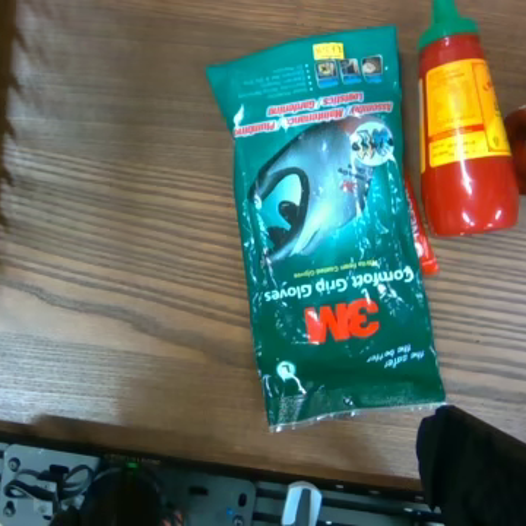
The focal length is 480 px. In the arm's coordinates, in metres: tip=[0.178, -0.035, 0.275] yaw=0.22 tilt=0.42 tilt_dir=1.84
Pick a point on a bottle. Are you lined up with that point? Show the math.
Bottle: at (468, 167)
Where the gripper would land: (210, 291)
Gap right in the picture ~ 0.176 m
Gap up in the picture ~ 0.093 m
Picture right, in the arm's axes = (cos(yaw), sin(yaw)) = (cos(0.22), sin(0.22)) = (0.976, 0.218)
Picture up, in the arm's axes = (-sin(yaw), cos(yaw)) = (-0.218, 0.976)
Move = gap right * picture right + gap up * picture up = 0.176 * (0.976, 0.218) + 0.093 * (-0.218, 0.976) = (0.152, 0.129) m
New position = tip + move = (0.178, -0.035) + (0.152, 0.129) = (0.330, 0.094) m
Distance to move = sqrt(0.152**2 + 0.129**2) = 0.199 m
Lined up (within 0.02 m)? 0.199 >= 0.02, so no
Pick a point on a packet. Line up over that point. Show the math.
Packet: at (309, 95)
Where the gripper would land: (210, 291)
Gap right in the picture ~ 0.069 m
Gap up in the picture ~ 0.145 m
Picture right, in the arm's axes = (cos(yaw), sin(yaw)) = (cos(0.22), sin(0.22)) = (0.976, 0.218)
Picture up, in the arm's axes = (-sin(yaw), cos(yaw)) = (-0.218, 0.976)
Move = gap right * picture right + gap up * picture up = 0.069 * (0.976, 0.218) + 0.145 * (-0.218, 0.976) = (0.036, 0.157) m
New position = tip + move = (0.178, -0.035) + (0.036, 0.157) = (0.214, 0.122) m
Distance to move = sqrt(0.036**2 + 0.157**2) = 0.161 m
Lined up before the move (within 0.02 m)? 0.161 >= 0.02, so no
